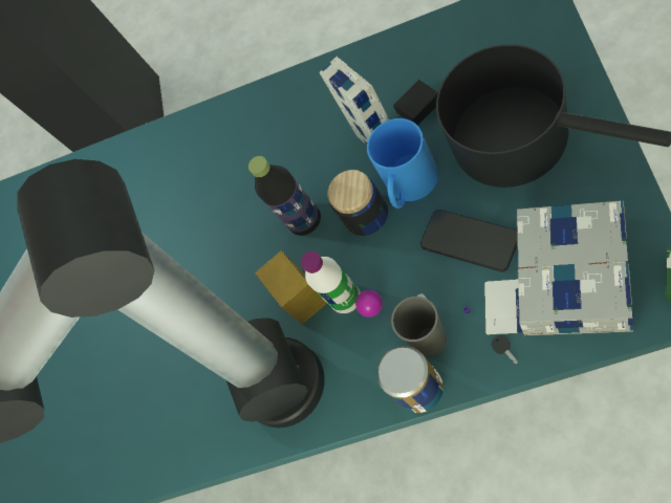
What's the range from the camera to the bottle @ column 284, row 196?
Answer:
1.26 m
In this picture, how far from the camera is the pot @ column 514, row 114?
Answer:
1.33 m
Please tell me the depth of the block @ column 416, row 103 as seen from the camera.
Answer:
1.37 m
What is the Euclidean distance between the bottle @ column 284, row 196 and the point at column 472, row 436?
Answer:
0.81 m
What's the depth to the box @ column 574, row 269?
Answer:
1.13 m
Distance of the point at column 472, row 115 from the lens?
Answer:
1.35 m
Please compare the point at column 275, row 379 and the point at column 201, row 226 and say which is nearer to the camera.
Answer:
The point at column 275, row 379
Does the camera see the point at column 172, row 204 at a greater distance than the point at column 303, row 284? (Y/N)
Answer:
Y
